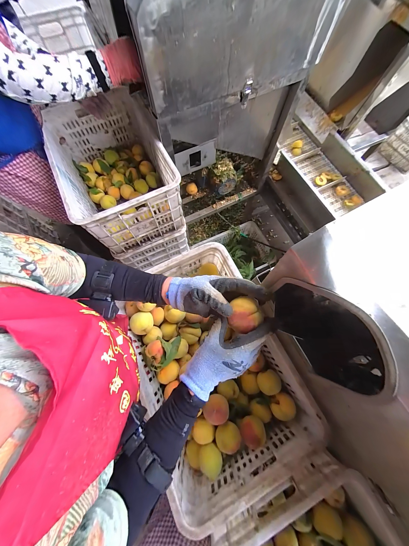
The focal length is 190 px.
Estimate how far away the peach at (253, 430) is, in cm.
46.9
